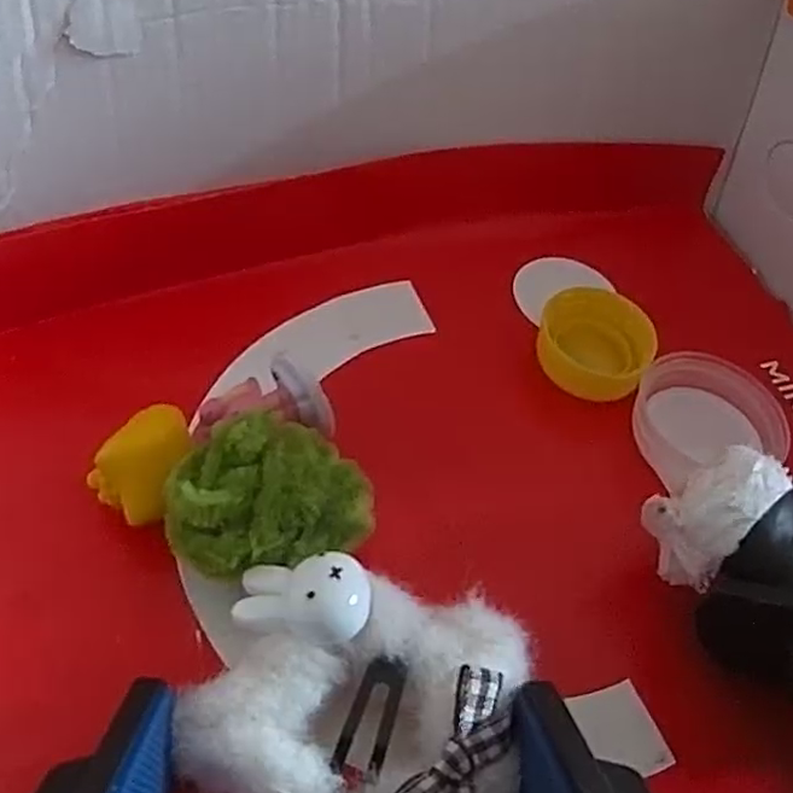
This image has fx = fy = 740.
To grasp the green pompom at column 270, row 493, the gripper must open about 3.5 cm.
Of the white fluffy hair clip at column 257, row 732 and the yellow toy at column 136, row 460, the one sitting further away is the yellow toy.
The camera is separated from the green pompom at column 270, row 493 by 12.6 cm.
